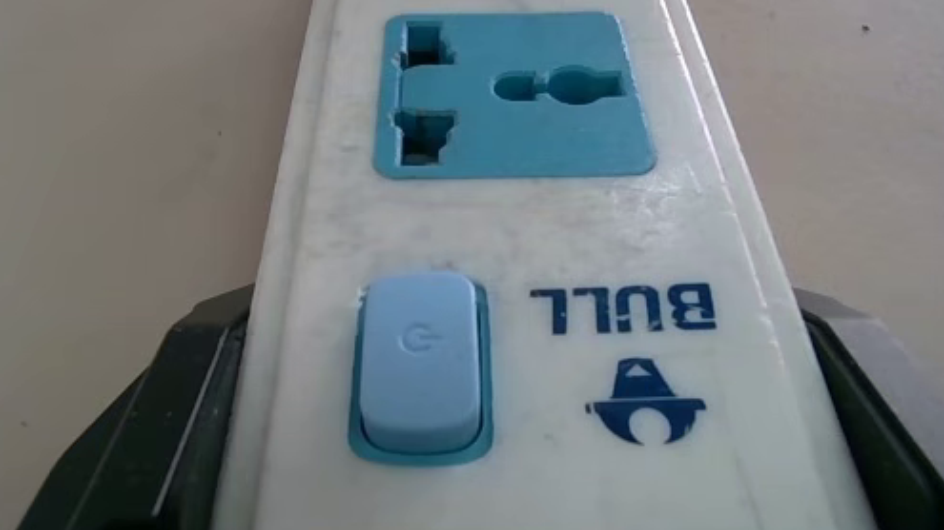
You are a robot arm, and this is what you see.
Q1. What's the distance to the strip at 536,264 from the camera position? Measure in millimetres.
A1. Somewhere near 76 millimeters.

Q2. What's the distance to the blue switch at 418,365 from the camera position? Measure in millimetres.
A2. Somewhere near 67 millimeters.

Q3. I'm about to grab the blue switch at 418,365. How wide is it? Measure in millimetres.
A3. Around 13 millimeters across.

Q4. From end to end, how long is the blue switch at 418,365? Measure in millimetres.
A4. Around 18 millimeters long.

